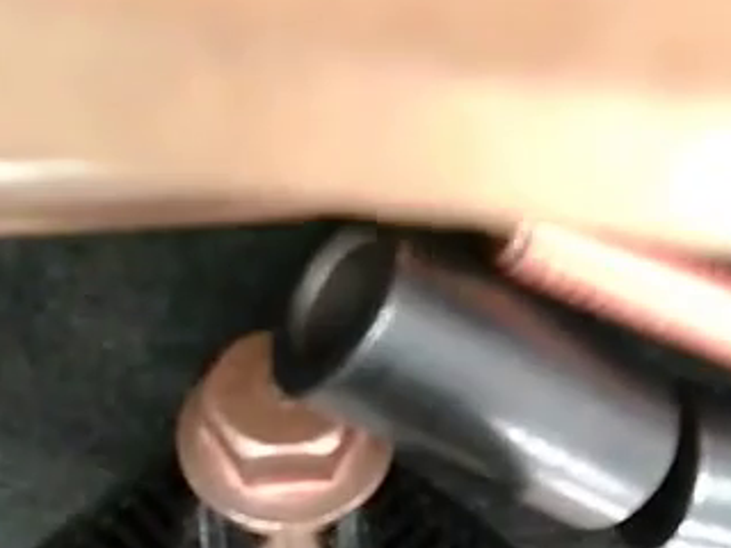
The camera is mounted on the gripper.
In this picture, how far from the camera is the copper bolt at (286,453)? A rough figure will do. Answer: 94mm.
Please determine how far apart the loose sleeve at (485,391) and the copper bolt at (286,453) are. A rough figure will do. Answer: 21mm.
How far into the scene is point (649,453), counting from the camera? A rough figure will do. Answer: 89mm.
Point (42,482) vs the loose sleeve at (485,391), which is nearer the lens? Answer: The loose sleeve at (485,391).
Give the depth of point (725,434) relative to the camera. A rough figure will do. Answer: 92mm.
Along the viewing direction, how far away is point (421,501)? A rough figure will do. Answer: 108mm.
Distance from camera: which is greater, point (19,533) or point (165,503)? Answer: Point (19,533).
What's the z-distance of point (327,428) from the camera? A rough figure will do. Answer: 95mm.
